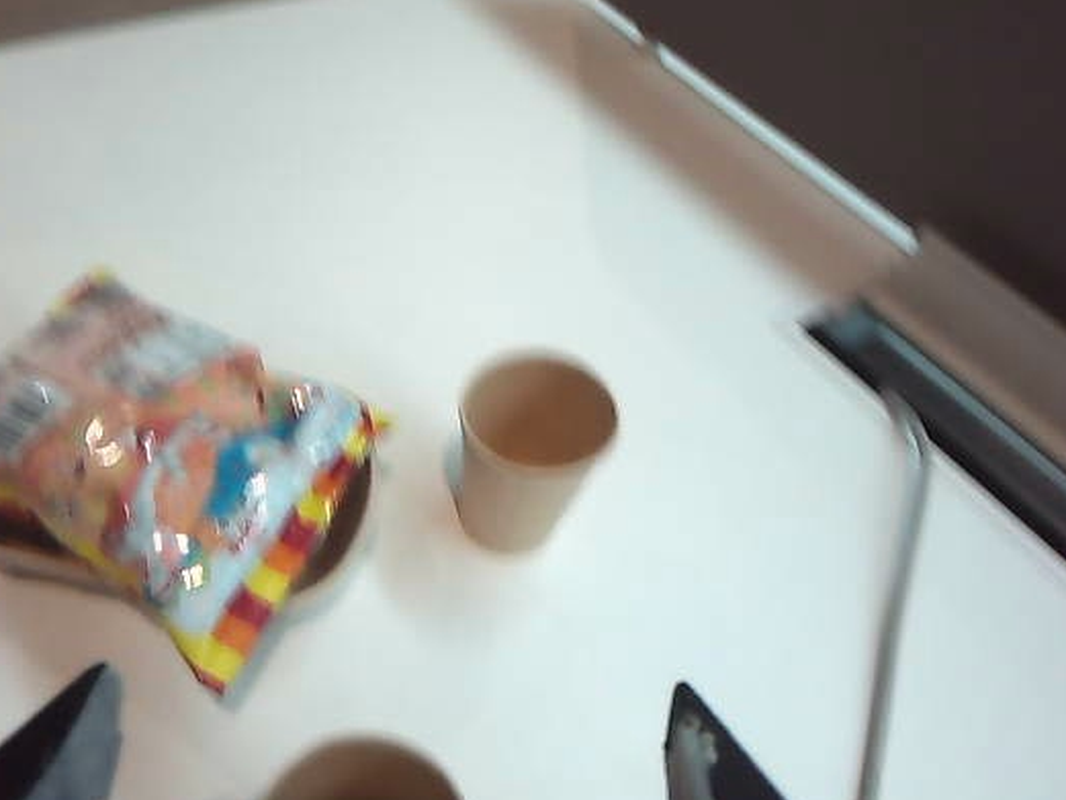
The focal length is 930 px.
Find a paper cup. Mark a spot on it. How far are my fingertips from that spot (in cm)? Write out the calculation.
Where the fingertips would meet: pixel (389, 697), depth ≈ 9.6 cm
Paper cup: pixel (539, 418), depth ≈ 46.4 cm
Ahead = object depth − fingertip depth = 46.4 − 9.6 = 36.8 cm
Right of the fingertips ≈ 4.0 cm
Down from the fingertips ≈ 0.5 cm
Distance = √(ahead² + right² + down²) = √(36.8² + 4.0² + 0.5²) = 37.0 cm
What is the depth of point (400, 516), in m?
0.487
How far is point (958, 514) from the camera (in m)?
0.538
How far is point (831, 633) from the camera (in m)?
0.475
